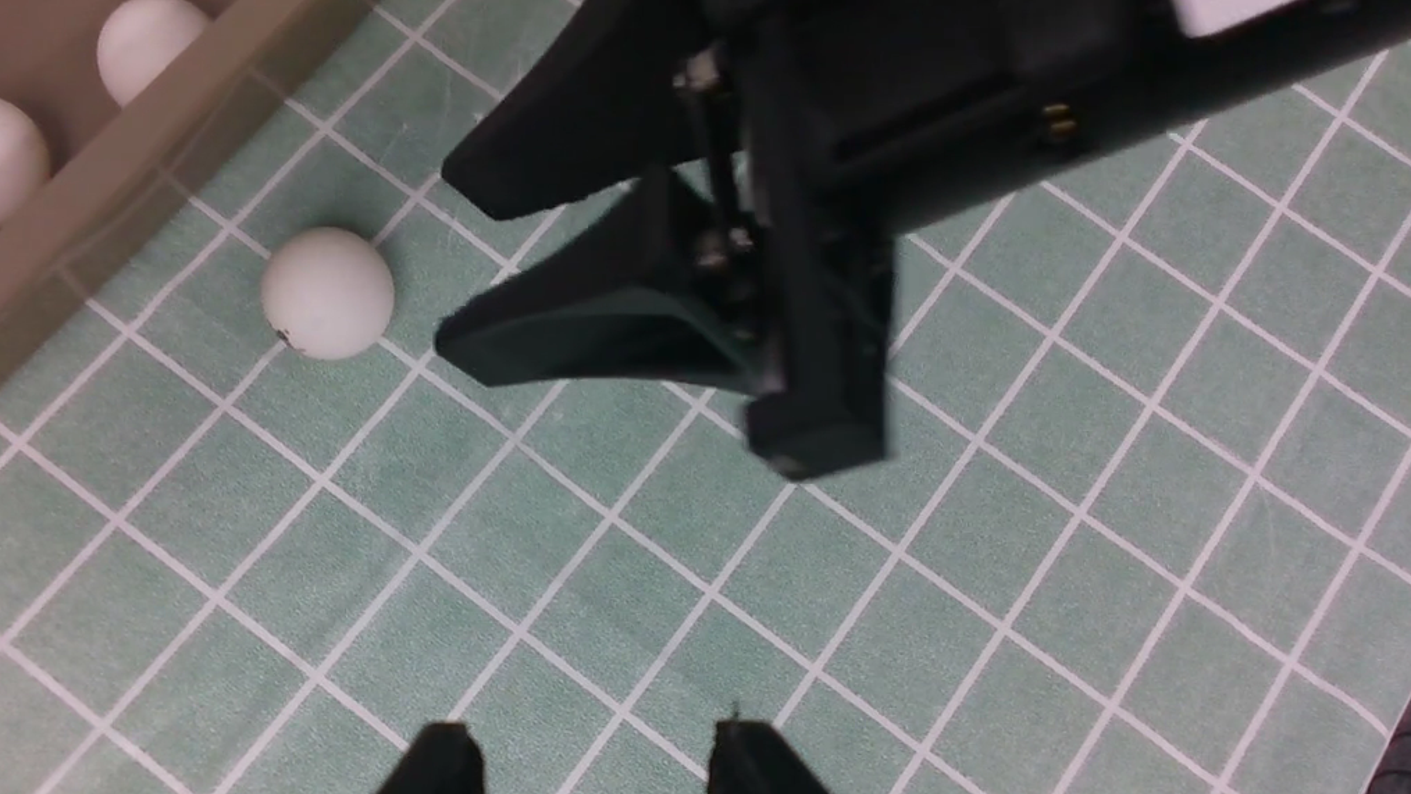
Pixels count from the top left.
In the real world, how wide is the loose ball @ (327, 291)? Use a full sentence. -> The estimated width of the loose ball @ (327, 291) is 3.9 centimeters.
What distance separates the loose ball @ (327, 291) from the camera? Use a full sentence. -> Relative to the camera, the loose ball @ (327, 291) sits at a depth of 36.8 centimeters.
